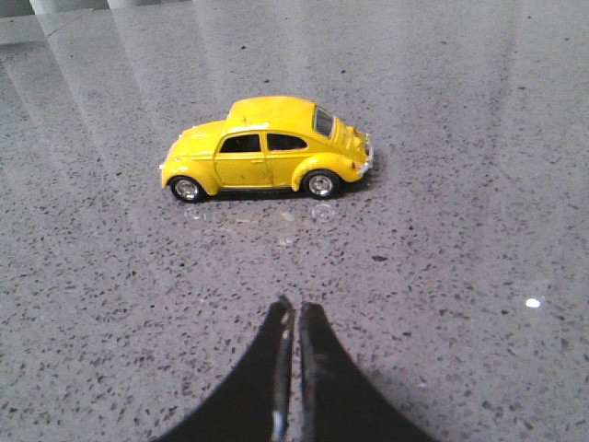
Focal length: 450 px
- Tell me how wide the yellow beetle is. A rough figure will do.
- 5 cm
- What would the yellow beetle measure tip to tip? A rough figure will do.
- 10 cm
